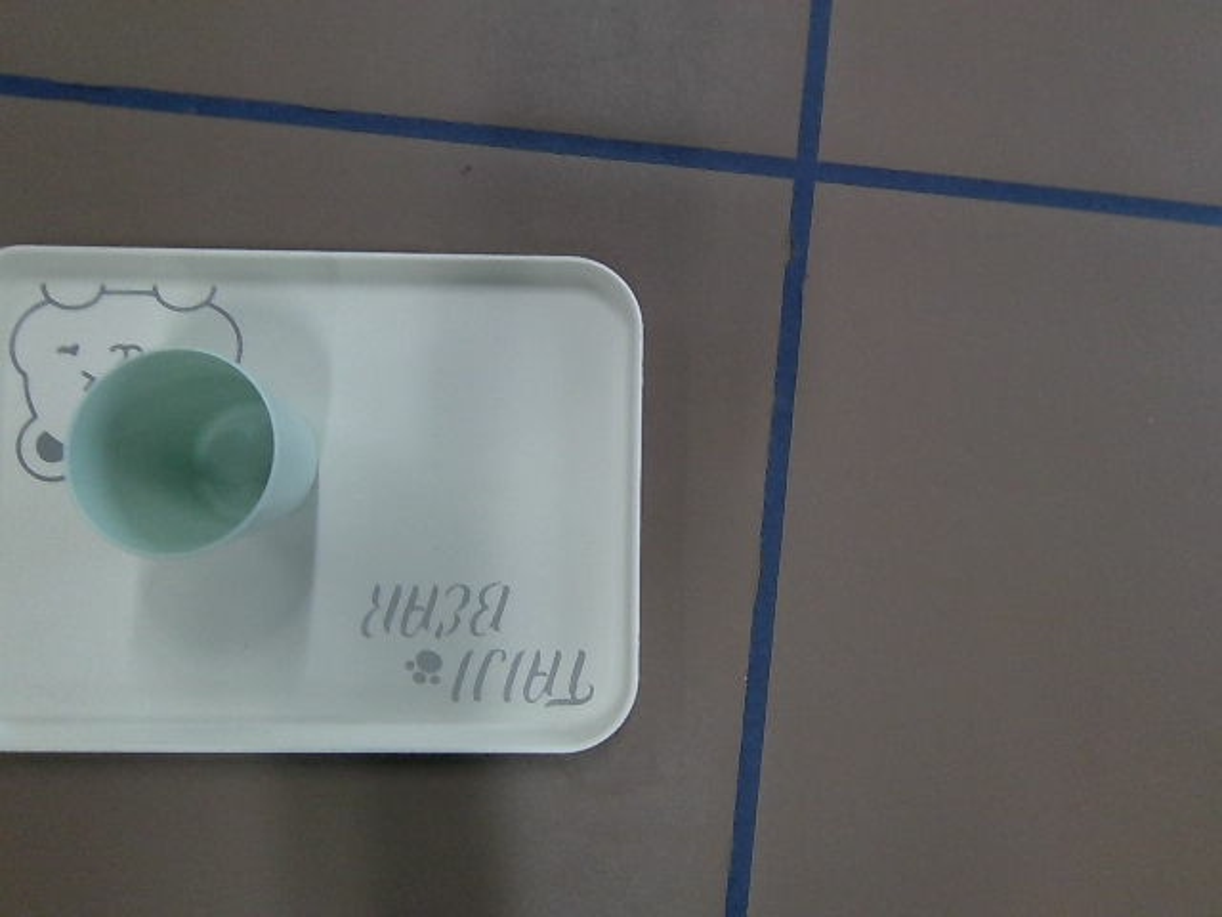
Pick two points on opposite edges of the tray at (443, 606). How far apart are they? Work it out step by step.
Actual size: about 22.4 cm
Edge pixels: (317, 752), (321, 254)
Size in pixels = sqrt((321 - 317)^2 + (752 - 254)^2) = 498 px
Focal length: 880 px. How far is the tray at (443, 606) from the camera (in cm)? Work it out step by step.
Distance from the camera = focal length * actual size / size in pixels = 880 * 22.4 / 498 = 39.6 cm
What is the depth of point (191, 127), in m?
0.408
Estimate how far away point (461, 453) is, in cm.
40.4
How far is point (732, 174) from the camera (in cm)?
41.8
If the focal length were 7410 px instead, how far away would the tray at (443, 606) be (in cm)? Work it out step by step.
Distance from the camera = focal length * actual size / size in pixels = 7410 * 22.4 / 498 = 333.3 cm
